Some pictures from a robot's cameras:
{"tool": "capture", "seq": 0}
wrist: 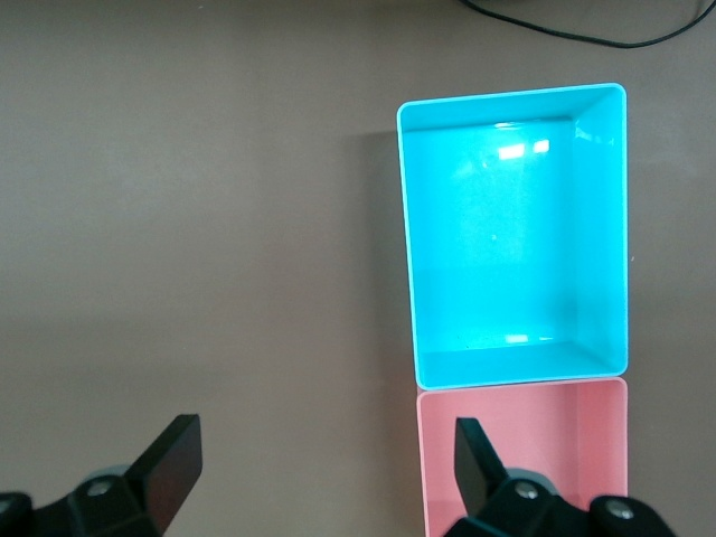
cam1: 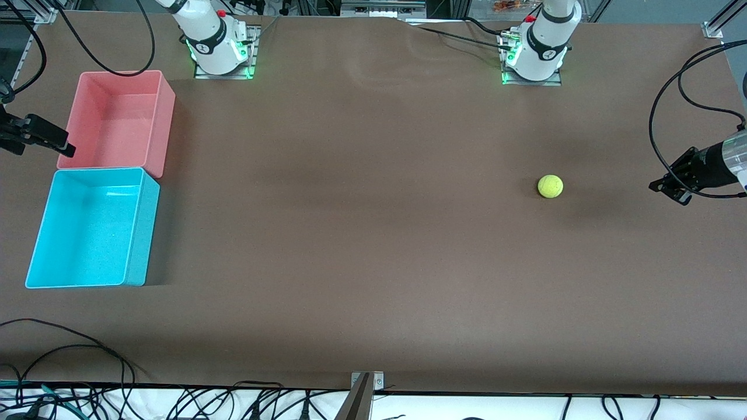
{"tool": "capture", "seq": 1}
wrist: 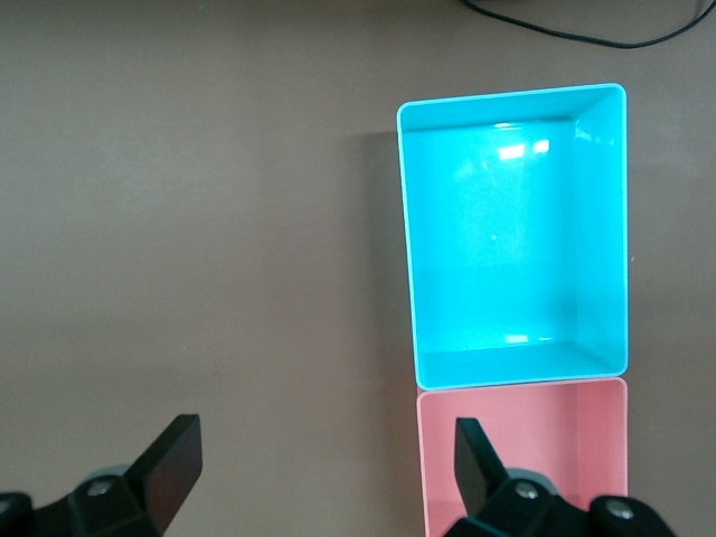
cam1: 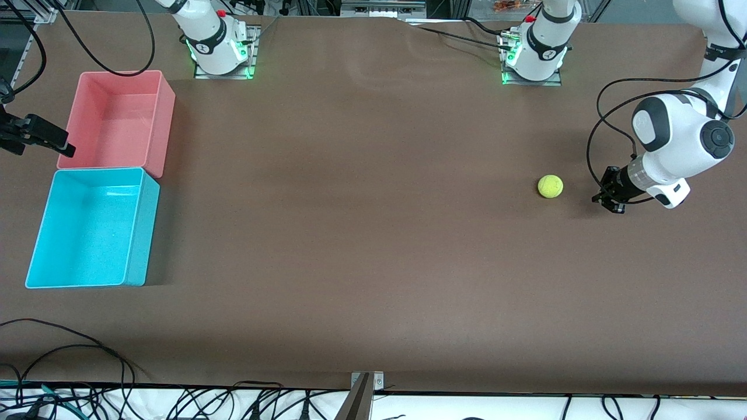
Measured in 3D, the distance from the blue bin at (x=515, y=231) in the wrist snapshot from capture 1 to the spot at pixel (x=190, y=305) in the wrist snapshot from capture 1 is 45.1 cm.
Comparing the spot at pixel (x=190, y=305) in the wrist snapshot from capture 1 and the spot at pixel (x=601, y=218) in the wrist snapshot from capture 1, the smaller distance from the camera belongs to the spot at pixel (x=601, y=218) in the wrist snapshot from capture 1.
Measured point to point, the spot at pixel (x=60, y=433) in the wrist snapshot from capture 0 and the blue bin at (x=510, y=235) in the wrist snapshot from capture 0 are 69.8 cm apart.
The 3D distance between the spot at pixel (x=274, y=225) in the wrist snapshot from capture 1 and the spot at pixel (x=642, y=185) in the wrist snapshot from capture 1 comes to 48.5 cm.
